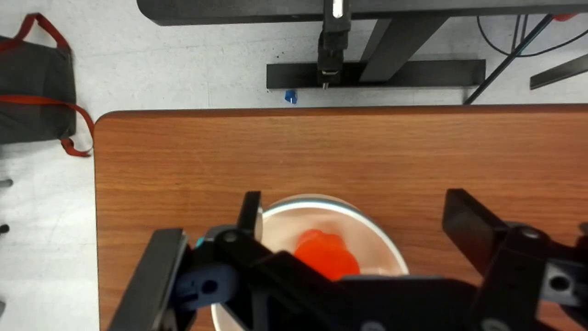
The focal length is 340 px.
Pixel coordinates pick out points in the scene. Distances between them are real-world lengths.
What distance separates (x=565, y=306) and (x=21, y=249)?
1.377 m

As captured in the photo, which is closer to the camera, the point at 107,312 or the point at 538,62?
the point at 107,312

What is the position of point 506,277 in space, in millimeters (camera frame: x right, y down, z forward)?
(55, 29, 87)

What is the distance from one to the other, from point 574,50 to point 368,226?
1.028 m

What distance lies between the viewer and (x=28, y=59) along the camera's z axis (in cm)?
92.6

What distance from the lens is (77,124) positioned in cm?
104.3

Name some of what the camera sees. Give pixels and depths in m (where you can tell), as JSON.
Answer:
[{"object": "bowl", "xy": [321, 205], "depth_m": 0.202}, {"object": "toy", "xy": [327, 259]}]

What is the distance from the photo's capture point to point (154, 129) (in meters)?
0.276

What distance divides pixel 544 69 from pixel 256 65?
2.568ft

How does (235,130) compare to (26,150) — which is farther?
(26,150)

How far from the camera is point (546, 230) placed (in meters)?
0.253

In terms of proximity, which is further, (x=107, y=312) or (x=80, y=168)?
(x=80, y=168)

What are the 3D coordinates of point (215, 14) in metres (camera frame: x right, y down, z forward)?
(-0.065, -0.124, 0.275)

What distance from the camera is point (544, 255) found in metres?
0.102

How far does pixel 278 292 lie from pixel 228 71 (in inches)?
38.82

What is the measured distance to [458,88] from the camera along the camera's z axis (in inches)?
36.58

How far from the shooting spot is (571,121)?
247mm

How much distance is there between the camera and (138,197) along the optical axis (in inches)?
11.05
